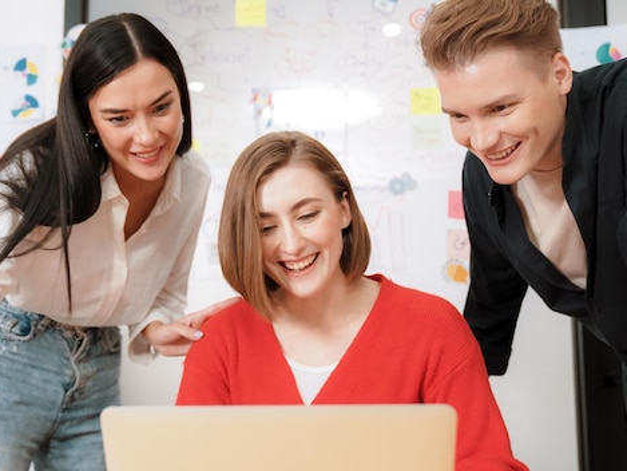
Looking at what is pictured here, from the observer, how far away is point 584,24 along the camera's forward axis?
6.45 ft

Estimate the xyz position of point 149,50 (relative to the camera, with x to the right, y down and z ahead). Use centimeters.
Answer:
(-28, -32, 120)

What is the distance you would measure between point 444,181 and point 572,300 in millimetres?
803

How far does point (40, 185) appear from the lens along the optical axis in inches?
45.1

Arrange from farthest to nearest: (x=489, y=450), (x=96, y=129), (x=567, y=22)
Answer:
1. (x=567, y=22)
2. (x=96, y=129)
3. (x=489, y=450)

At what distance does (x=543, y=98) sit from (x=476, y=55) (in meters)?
0.11

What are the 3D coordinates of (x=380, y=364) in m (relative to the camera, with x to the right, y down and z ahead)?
(0.11, 0.20, 1.14)

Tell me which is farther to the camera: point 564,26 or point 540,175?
point 564,26

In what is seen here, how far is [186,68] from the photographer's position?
2.04 meters

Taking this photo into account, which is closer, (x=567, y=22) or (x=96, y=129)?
(x=96, y=129)

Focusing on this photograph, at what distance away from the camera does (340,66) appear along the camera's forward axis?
2.01m

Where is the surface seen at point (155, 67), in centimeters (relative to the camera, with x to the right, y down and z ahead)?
(-27, -29, 121)

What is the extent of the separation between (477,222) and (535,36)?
1.34 ft

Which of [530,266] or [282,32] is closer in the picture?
[530,266]

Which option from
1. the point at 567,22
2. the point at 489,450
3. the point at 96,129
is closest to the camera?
the point at 489,450

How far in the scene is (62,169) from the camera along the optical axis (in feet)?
3.81

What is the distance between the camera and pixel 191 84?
6.68 ft

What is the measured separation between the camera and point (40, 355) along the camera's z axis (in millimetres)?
1332

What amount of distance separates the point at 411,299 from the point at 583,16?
3.83ft

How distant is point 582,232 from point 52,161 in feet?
2.78

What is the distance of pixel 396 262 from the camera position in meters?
1.96

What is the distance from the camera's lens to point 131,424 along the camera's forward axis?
0.63 m

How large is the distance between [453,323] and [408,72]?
1.02 m
